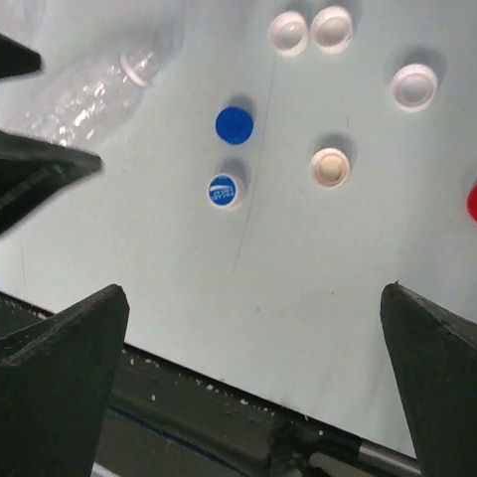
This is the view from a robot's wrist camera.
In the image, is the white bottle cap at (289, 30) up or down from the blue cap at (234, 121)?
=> up
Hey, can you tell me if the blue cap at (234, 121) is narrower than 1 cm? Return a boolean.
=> false
